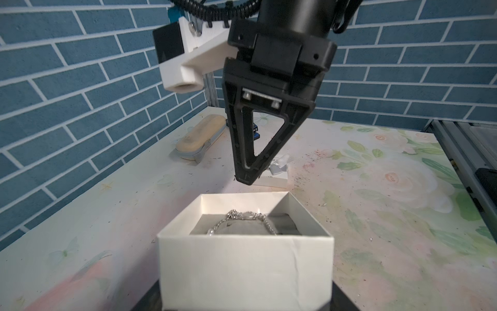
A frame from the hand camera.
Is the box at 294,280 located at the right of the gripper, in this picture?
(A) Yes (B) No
A
